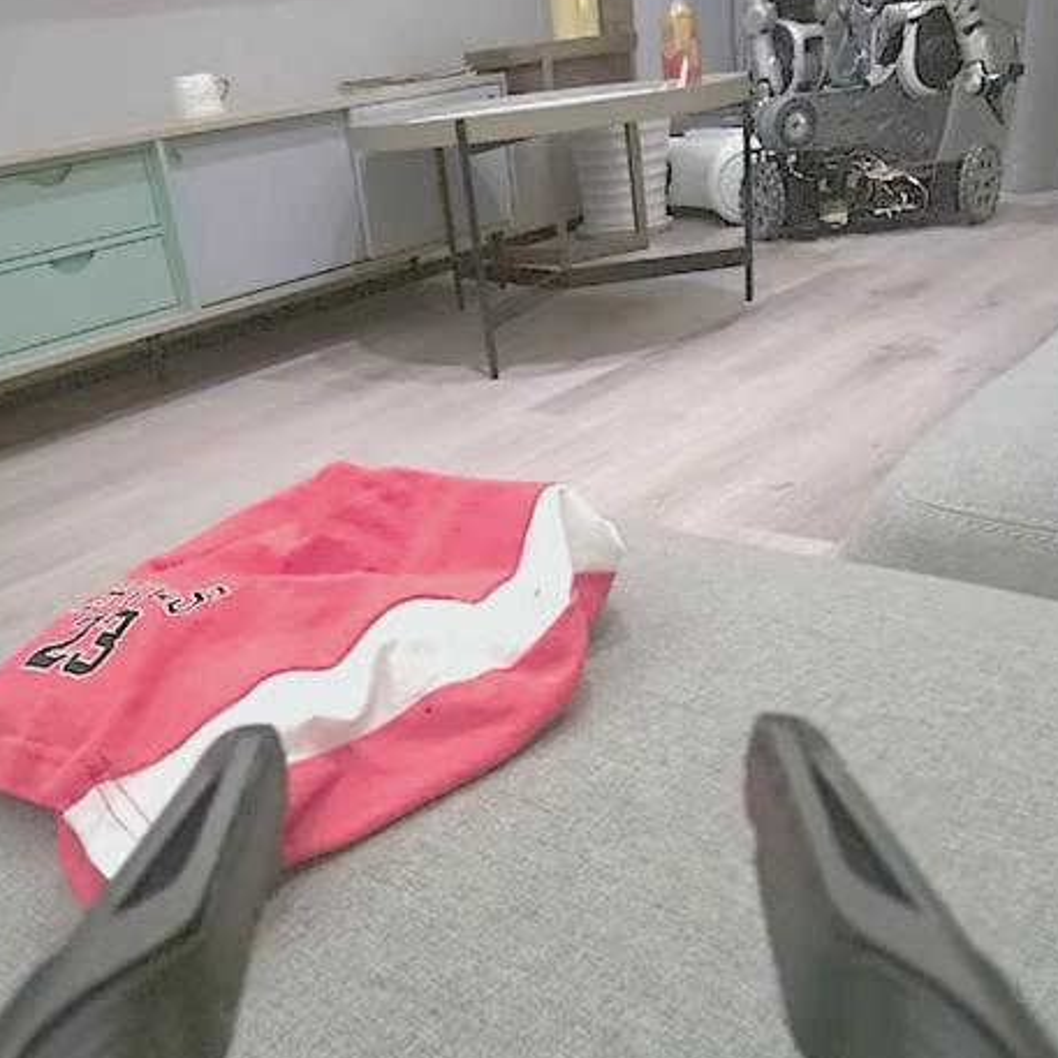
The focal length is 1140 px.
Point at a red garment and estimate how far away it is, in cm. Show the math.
Pixel: (369, 616)
Edge pixels: (48, 810), (597, 516)
Apparent size = sqrt((597 - 48)**2 + (810 - 516)**2) = 623 px
Real size ~ 19.8 cm
Distance from the camera = focal length * real size / apparent size = 1140 * 19.8 / 623 = 36.2 cm
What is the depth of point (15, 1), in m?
2.166
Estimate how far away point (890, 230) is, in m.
3.071
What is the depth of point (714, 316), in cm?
242.5
